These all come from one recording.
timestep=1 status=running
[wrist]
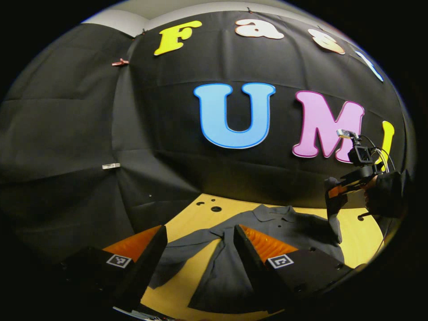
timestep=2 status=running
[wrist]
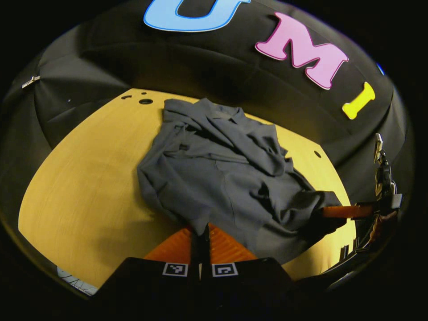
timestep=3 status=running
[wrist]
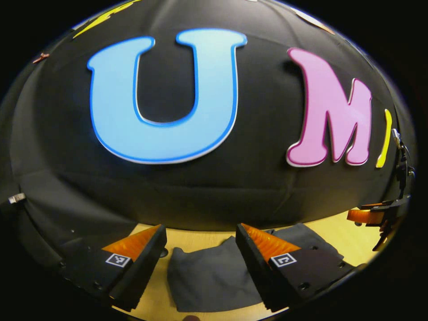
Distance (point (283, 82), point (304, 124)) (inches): 4.0
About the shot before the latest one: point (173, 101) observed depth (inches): 14.9
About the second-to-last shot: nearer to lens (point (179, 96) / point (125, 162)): point (125, 162)
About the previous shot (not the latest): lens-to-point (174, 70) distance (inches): 16.1
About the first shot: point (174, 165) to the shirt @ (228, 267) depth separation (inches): 17.3
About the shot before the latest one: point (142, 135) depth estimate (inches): 12.8
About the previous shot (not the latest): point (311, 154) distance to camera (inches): 22.0
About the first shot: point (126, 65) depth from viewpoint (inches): 21.9
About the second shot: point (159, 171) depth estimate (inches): 10.1
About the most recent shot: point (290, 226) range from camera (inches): 16.3
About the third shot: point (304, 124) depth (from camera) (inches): 9.1
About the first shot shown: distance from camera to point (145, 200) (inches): 27.6
